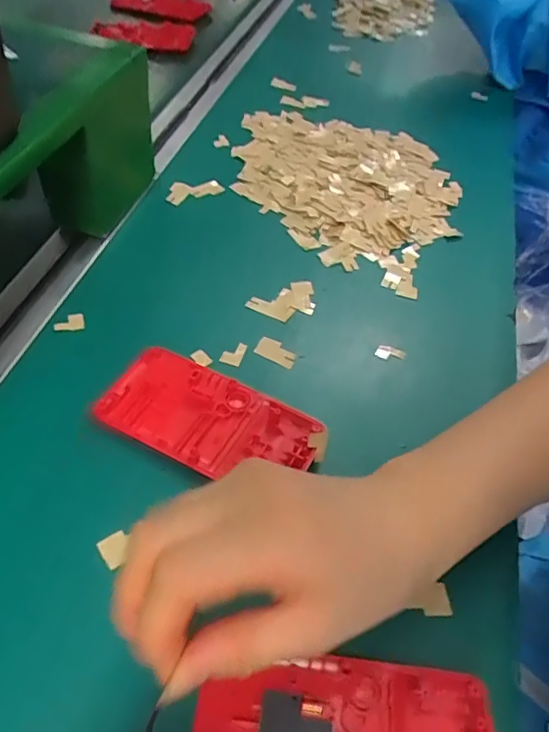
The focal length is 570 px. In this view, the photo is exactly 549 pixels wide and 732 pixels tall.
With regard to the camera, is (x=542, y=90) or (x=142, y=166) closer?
(x=142, y=166)

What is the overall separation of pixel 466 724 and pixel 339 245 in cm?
32.0

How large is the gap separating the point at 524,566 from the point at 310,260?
0.269m

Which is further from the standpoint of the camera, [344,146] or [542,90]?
[542,90]

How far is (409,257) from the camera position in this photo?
444 millimetres

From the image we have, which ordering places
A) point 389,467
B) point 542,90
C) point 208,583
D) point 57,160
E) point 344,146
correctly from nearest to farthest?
point 208,583
point 389,467
point 57,160
point 344,146
point 542,90

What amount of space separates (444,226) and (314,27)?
44.2 centimetres

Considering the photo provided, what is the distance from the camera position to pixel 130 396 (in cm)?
33.0

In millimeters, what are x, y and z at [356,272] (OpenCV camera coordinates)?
(62, -71, 432)

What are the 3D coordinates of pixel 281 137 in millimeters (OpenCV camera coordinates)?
(7, -217, 540)

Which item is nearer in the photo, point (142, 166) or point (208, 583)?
point (208, 583)

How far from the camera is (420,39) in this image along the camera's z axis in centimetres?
74.8

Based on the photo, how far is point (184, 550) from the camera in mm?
189

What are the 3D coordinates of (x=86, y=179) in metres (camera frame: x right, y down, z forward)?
(-0.127, -0.127, 0.386)

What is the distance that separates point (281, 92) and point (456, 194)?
9.14 inches

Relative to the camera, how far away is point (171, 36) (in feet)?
2.182

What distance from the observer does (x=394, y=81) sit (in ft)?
2.670

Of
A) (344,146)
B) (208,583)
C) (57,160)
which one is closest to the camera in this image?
(208,583)

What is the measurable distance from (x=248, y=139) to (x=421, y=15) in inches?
17.71

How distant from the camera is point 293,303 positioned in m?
0.399

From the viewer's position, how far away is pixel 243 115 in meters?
0.566

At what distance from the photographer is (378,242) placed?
45.2 cm

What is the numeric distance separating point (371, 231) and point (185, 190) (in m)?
0.158
